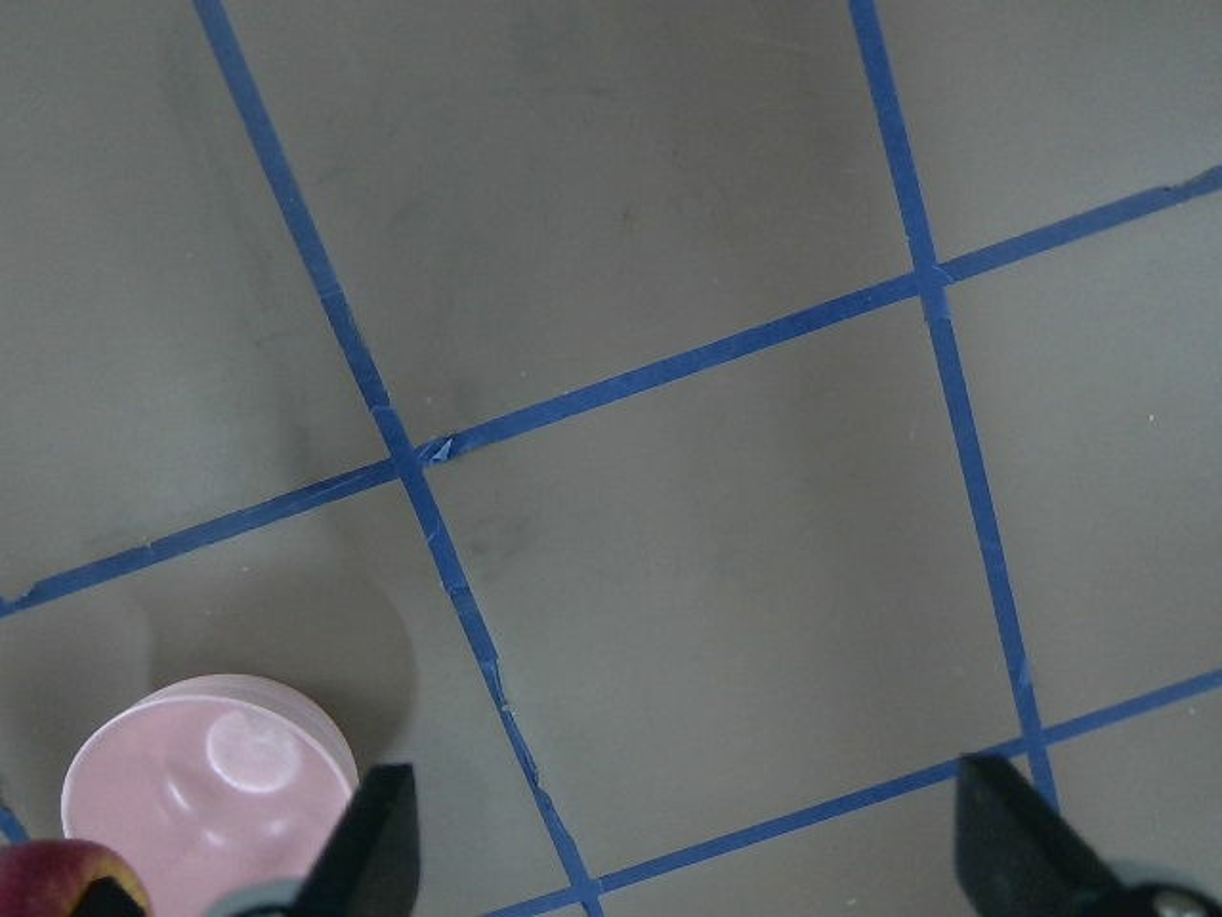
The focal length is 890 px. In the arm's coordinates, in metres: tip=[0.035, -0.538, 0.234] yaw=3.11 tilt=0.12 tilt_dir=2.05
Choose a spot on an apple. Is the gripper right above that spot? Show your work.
Apple: pixel (44, 874)
Spot straight below the gripper: (616, 486)
Error right in the picture ≈ -0.183 m
Error up in the picture ≈ -0.084 m
Picture right, in the arm's axes = (cos(yaw), sin(yaw)) = (cos(3.11), sin(3.11)) = (-1.000, 0.032)
Picture up, in the arm's axes = (-sin(yaw), cos(yaw)) = (-0.032, -1.000)
Move = error right · picture right + error up · picture up = -0.183 · (-1.000, 0.032) + (-0.084) · (-0.032, -1.000) = (0.186, 0.078) m
Target = tip + move = (0.035, -0.538) + (0.186, 0.078) = (0.221, -0.460) m
Length of the move = √(0.186² + 0.078²) = 0.202 m
Lined up (within 0.02 m)? 0.202 ≥ 0.02, so no
